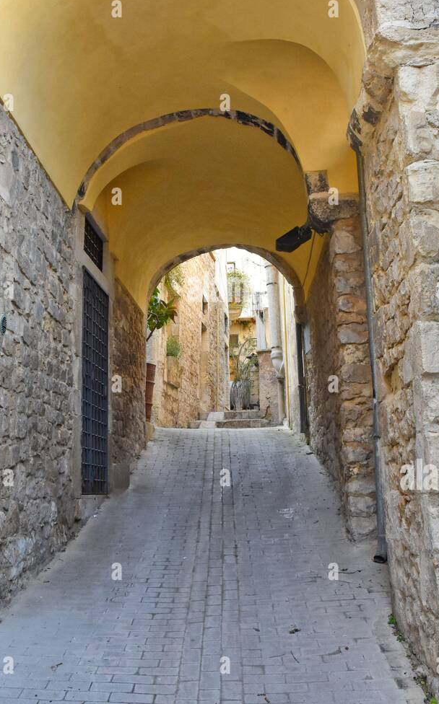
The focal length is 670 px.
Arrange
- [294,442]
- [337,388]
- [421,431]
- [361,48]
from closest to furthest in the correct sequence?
[421,431] → [361,48] → [337,388] → [294,442]

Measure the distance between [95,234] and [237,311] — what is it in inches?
933

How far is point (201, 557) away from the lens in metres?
4.96

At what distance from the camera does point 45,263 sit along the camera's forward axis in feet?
15.9

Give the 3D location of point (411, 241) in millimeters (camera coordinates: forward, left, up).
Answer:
(2988, -862, 497)

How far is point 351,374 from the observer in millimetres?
5455

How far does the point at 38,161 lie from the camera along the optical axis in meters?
4.64

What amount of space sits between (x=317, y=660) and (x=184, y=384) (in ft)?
41.2

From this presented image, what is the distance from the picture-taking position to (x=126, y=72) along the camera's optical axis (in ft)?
16.8

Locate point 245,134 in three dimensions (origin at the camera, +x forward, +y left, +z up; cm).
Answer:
(626, -24, 205)

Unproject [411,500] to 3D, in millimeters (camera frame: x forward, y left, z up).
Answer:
(3165, -895, -694)

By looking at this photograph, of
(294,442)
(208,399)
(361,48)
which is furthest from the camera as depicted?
(208,399)

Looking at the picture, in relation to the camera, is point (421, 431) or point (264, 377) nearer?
point (421, 431)

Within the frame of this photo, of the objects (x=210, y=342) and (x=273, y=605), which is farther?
(x=210, y=342)

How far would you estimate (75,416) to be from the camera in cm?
560

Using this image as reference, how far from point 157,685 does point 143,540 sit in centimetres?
229

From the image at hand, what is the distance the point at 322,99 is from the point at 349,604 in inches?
144

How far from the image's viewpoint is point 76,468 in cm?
554

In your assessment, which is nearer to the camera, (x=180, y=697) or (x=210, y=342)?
(x=180, y=697)

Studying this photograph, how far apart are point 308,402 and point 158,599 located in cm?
522

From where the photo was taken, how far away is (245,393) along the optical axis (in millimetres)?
26267

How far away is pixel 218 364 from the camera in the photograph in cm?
2273

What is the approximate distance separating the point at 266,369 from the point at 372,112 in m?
17.1
